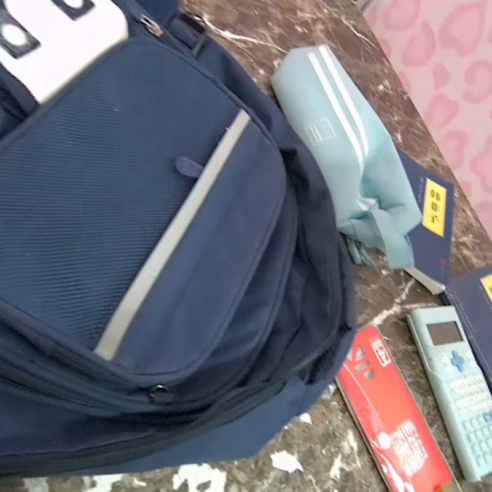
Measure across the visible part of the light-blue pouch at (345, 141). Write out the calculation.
Real span ≈ 26.1 cm
Endpoints: (302, 48), (404, 267)
Span in the image = sqrt((404 - 302)^2 + (267 - 48)^2) = 242 px
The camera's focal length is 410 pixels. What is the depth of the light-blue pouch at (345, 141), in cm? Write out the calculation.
Distance from the camera = focal length * real span / span in the image = 410 * 26.1 / 242 = 44.2 cm
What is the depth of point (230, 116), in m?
0.332
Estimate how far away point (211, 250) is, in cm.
27.1
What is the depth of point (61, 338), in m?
0.203
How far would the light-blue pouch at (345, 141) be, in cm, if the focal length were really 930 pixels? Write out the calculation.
Distance from the camera = focal length * real span / span in the image = 930 * 26.1 / 242 = 100.3 cm
